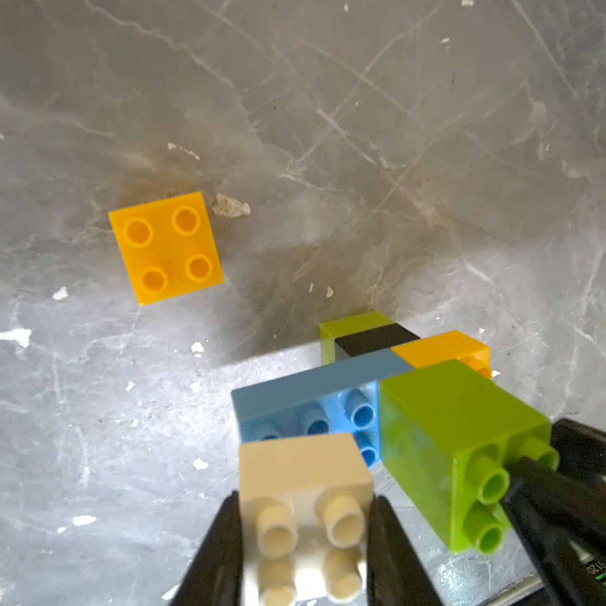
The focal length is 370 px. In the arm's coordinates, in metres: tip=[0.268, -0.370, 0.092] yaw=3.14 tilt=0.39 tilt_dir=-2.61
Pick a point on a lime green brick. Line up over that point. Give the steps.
Lime green brick: pixel (459, 427)
Going straight down, the gripper lands at: (297, 520)
Gap right in the picture ≈ 0.043 m
Gap up in the picture ≈ 0.019 m
Picture right, in the arm's axes = (cos(yaw), sin(yaw)) = (cos(3.14), sin(3.14)) = (-1.000, 0.002)
Picture up, in the arm's axes = (-sin(yaw), cos(yaw)) = (-0.002, -1.000)
Move = gap right * picture right + gap up * picture up = 0.043 * (-1.000, 0.002) + 0.019 * (-0.002, -1.000) = (-0.043, -0.019) m
Target = tip + move = (0.268, -0.370) + (-0.043, -0.019) = (0.225, -0.389) m
Distance to move = sqrt((-0.043)^2 + (-0.019)^2) = 0.047 m
Already lined up (within 0.02 m)? 0.047 >= 0.02, so no
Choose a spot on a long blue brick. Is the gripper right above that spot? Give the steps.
Long blue brick: pixel (322, 399)
Going straight down, the gripper lands at: (297, 520)
Gap right in the picture ≈ 0.018 m
Gap up in the picture ≈ 0.015 m
Picture right, in the arm's axes = (cos(yaw), sin(yaw)) = (cos(3.14), sin(3.14)) = (-1.000, 0.002)
Picture up, in the arm's axes = (-sin(yaw), cos(yaw)) = (-0.002, -1.000)
Move = gap right * picture right + gap up * picture up = 0.018 * (-1.000, 0.002) + 0.015 * (-0.002, -1.000) = (-0.018, -0.015) m
Target = tip + move = (0.268, -0.370) + (-0.018, -0.015) = (0.250, -0.385) m
Distance to move = sqrt((-0.018)^2 + (-0.015)^2) = 0.023 m
Lined up (within 0.02 m)? 0.023 >= 0.02, so no
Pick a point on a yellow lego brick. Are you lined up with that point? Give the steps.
Yellow lego brick: pixel (164, 233)
Going straight down, the gripper lands at: (297, 520)
Gap right in the picture ≈ -0.026 m
Gap up in the picture ≈ 0.064 m
Picture right, in the arm's axes = (cos(yaw), sin(yaw)) = (cos(3.14), sin(3.14)) = (-1.000, 0.002)
Picture up, in the arm's axes = (-sin(yaw), cos(yaw)) = (-0.002, -1.000)
Move = gap right * picture right + gap up * picture up = -0.026 * (-1.000, 0.002) + 0.064 * (-0.002, -1.000) = (0.026, -0.064) m
Target = tip + move = (0.268, -0.370) + (0.026, -0.064) = (0.294, -0.434) m
Distance to move = sqrt(0.026^2 + (-0.064)^2) = 0.069 m
Lined up (within 0.02 m)? 0.069 >= 0.02, so no
